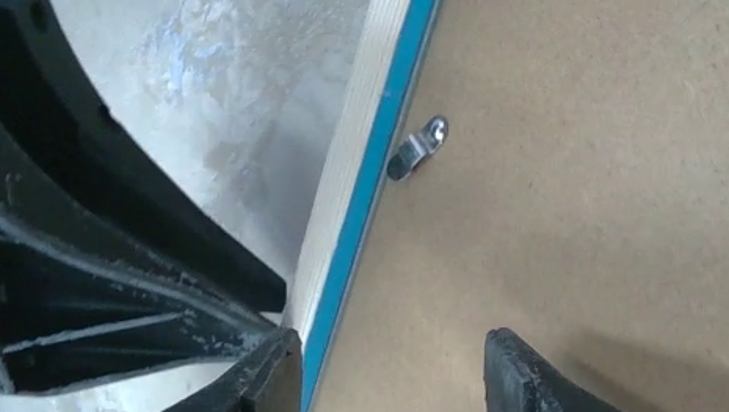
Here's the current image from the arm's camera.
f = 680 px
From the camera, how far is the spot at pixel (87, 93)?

Around 18.8 cm

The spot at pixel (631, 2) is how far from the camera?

Around 14.4 cm

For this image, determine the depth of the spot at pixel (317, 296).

Around 21.2 cm

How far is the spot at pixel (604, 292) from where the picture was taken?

Around 14.8 cm

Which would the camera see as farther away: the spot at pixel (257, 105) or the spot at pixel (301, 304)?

The spot at pixel (257, 105)

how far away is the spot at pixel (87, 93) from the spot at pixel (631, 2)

Around 13.7 cm

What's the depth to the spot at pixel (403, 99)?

Around 19.3 cm

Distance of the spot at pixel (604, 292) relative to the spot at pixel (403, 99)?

Around 7.8 cm

